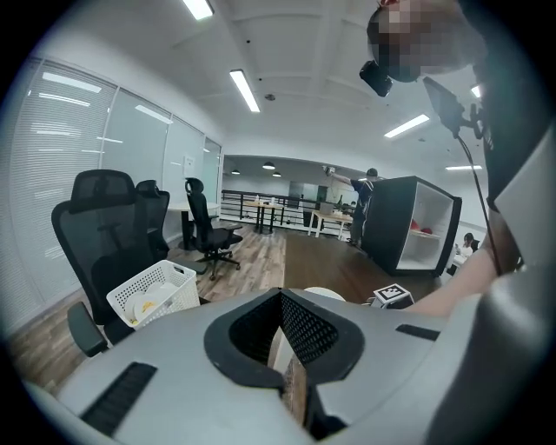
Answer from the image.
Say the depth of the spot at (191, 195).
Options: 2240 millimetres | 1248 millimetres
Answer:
1248 millimetres
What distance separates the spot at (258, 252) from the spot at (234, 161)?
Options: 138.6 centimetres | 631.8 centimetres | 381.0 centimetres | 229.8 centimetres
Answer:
381.0 centimetres
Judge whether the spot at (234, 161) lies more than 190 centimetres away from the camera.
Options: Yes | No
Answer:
Yes
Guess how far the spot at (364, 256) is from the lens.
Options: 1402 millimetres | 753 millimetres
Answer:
753 millimetres
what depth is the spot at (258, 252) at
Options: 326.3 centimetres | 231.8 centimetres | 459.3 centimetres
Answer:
231.8 centimetres
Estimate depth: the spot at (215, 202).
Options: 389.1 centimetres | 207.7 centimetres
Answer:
389.1 centimetres
